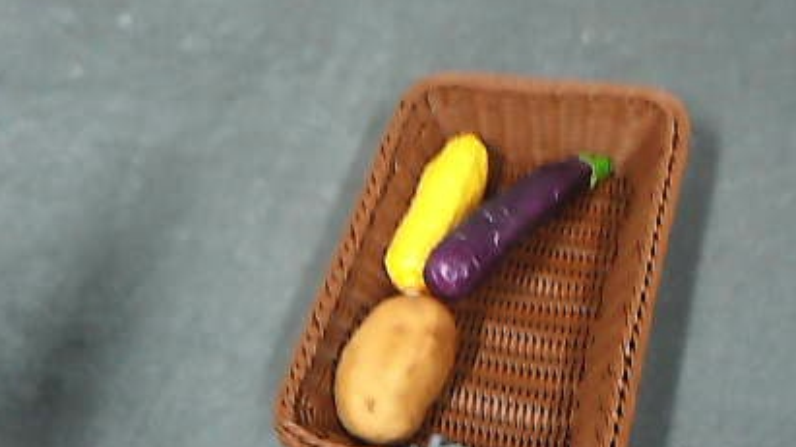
Q1. Edge to edge, how wide is the tan potato?
(A) 5.8 centimetres (B) 2.9 centimetres
A1. A

Q2. Checking: how far is the yellow vegetable near x=448, y=190 from the purple eggplant near x=465, y=258?
(A) 2.9 centimetres (B) 10.4 centimetres (C) 4.4 centimetres (D) 6.8 centimetres
A2. D

Q3. What is the true 3D distance from the brown wicker basket near x=537, y=397 to the tan potato near x=396, y=364?
(A) 13.6 centimetres (B) 9.2 centimetres
A3. B

Q4. Okay, and how long is the tan potato?
(A) 3.1 centimetres (B) 8.5 centimetres (C) 1.9 centimetres (D) 5.2 centimetres
A4. B

